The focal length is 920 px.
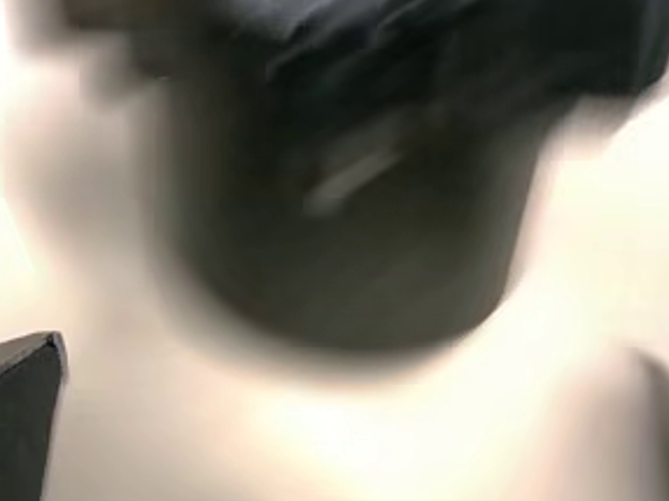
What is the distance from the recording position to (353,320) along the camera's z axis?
0.114m

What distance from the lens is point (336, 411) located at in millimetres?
110

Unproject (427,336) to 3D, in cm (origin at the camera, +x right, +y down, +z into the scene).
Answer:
(1.2, 1.1, 11.7)

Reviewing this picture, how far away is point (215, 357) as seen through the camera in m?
0.116

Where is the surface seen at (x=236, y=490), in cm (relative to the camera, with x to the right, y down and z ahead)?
(-1.1, 2.8, 10.3)

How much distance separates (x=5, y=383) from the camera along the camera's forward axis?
80 millimetres

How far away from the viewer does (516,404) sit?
111 mm

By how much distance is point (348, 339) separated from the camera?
11.5 centimetres

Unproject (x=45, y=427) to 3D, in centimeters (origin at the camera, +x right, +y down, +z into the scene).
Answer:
(-3.0, 1.8, 9.2)

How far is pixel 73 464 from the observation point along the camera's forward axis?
0.343ft

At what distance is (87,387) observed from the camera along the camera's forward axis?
11.2cm

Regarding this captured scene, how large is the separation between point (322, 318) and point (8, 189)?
5.6 centimetres

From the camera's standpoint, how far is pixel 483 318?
0.120 m
